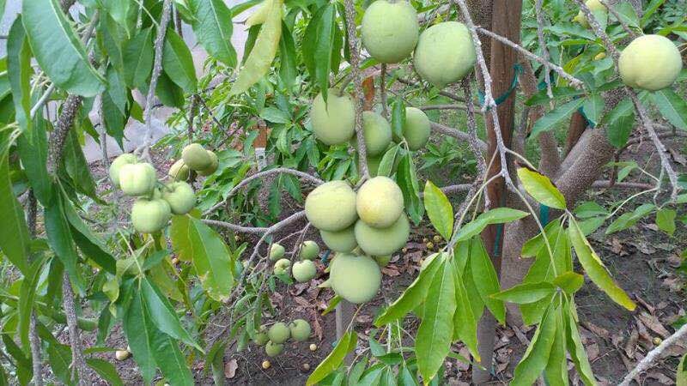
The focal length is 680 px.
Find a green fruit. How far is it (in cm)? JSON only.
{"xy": [444, 53], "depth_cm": 77.7}
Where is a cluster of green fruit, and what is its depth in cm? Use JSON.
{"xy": [358, 232], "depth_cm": 81.3}
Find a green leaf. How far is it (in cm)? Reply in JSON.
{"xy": [436, 322], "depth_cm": 75.0}
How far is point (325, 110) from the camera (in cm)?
81.7
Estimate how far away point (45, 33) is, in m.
0.62
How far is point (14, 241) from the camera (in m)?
0.74
